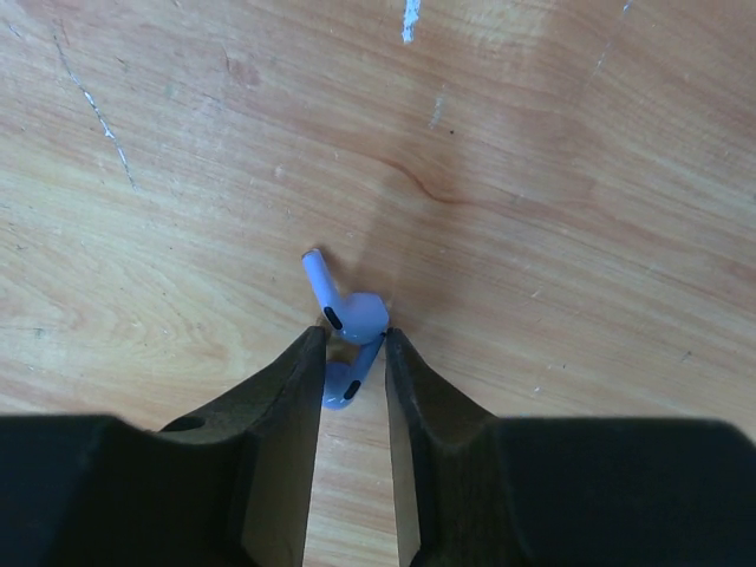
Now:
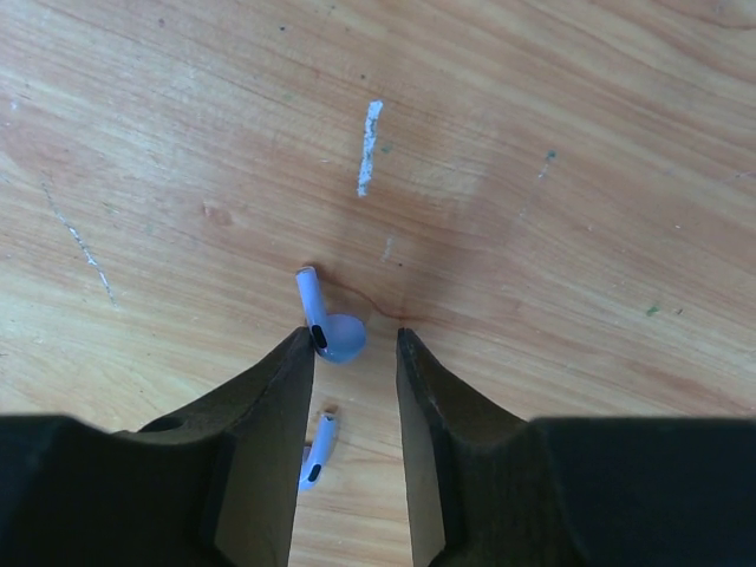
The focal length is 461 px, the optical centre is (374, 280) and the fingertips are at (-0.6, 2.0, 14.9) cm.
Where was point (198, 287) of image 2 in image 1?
[222, 163]
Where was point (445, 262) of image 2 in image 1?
[505, 128]
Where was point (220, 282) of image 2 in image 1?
[246, 158]
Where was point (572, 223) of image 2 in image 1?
[663, 73]
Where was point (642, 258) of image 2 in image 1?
[752, 119]
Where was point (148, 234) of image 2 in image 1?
[167, 98]
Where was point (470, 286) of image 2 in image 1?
[534, 160]
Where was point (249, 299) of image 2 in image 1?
[279, 178]
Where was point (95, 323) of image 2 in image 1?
[114, 209]
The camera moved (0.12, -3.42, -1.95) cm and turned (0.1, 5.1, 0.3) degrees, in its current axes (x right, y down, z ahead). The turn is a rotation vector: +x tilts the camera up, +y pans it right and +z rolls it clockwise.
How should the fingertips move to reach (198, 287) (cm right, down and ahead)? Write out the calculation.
Same point in image 1: (222, 163)
Lens distortion: small
With the camera's turn undone = (222, 163) rotated by (-0.1, -5.1, -0.3) degrees = (174, 161)
Disparity in y = 161 - 287 = -126 px
Pixels from centre = 161 - 280 = -119 px
Depth = (focal length · move down - pixels from centre · move ahead) / disparity = (461 · (-3.42) - (-119) · (-1.95)) / (-126) = (-1576.62 - 232.05) / (-126) = -1808.67 / (-126) = 14.4 cm
Right of the camera = (x - centre x) · depth / focal length = (198 - 374) · 14.4 / 461 = -5.5 cm
Down from the camera = (y - centre y) · depth / focal length = (287 - 280) · 14.4 / 461 = 0.2 cm
From the fingertips = (right, down, depth) - fingertips = (-5.5, 0.2, 14.4) - (-0.6, 2.0, 14.9) = (-4.9, -1.8, -0.5) cm
Between the fingers? maybe
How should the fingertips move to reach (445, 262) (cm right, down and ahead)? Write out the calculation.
Same point in image 1: (505, 128)
Lens distortion: small
With the camera's turn undone = (505, 128) rotated by (-0.1, -5.1, -0.3) degrees = (461, 131)
Disparity in y = 131 - 262 = -131 px
Pixels from centre = 131 - 280 = -149 px
Depth = (focal length · move down - pixels from centre · move ahead) / disparity = (461 · (-3.42) - (-149) · (-1.95)) / (-131) = (-1576.62 - 290.55) / (-131) = -1867.17 / (-131) = 14.3 cm
Right of the camera = (x - centre x) · depth / focal length = (445 - 374) · 14.3 / 461 = 2.2 cm
Down from the camera = (y - centre y) · depth / focal length = (262 - 280) · 14.3 / 461 = -0.6 cm
From the fingertips = (right, down, depth) - fingertips = (2.2, -0.6, 14.3) - (-0.6, 2.0, 14.9) = (2.8, -2.6, -0.6) cm
Between the fingers? no
